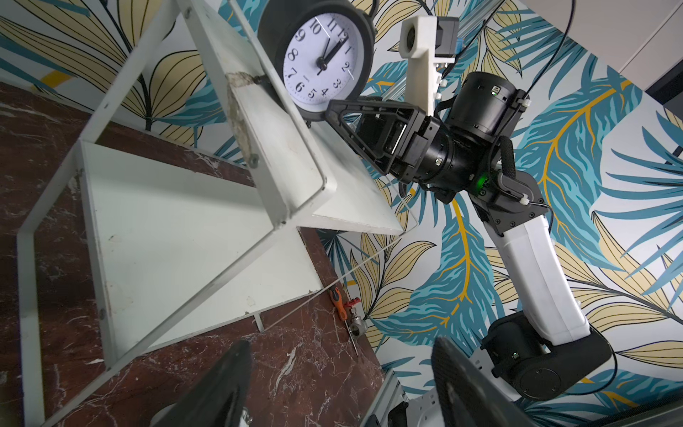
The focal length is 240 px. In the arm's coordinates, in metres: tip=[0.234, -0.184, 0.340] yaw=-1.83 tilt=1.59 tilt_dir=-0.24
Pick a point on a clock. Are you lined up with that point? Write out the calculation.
Clock: pixel (316, 37)
Where the gripper would land, going straight down: below the image
Gap right in the image ≈ -0.105 m
Gap up in the image ≈ 0.152 m
Image right, in the arm's axes = (cos(yaw), sin(yaw)) = (cos(-1.83), sin(-1.83)) = (-0.256, -0.967)
Image up, in the arm's axes = (-sin(yaw), cos(yaw)) = (0.967, -0.256)
Move = gap right · image right + gap up · image up = -0.105 · (-0.256, -0.967) + 0.152 · (0.967, -0.256) = (0.174, 0.063) m
Target = tip + move = (0.234, -0.184) + (0.174, 0.063) = (0.408, -0.121) m
Distance to move = √(0.174² + 0.063²) = 0.185 m
Lined up (within 0.02 m)? 0.185 ≥ 0.02, so no
